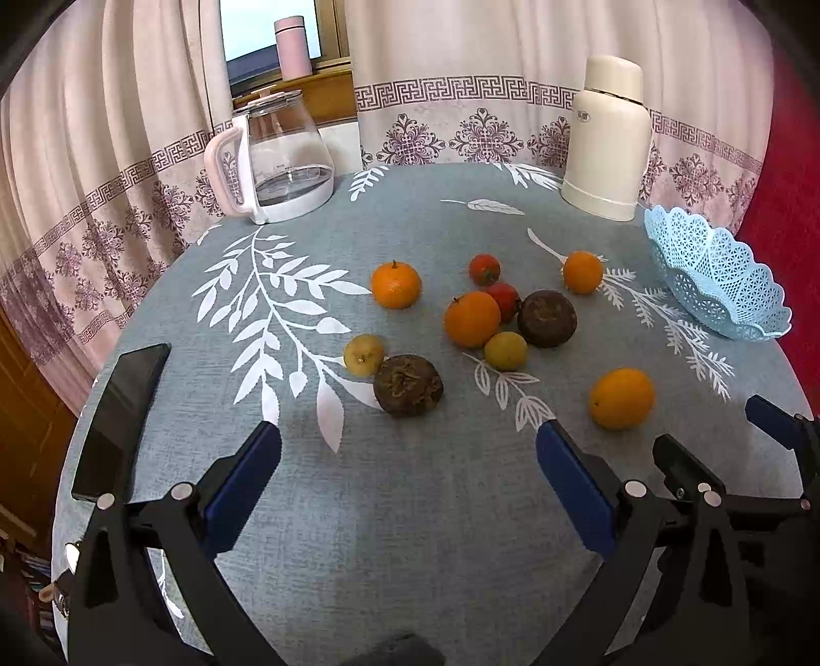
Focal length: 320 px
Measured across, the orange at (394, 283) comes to 4.0cm.
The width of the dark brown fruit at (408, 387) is 4.1cm.
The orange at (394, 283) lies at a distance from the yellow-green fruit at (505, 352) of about 10.0cm.
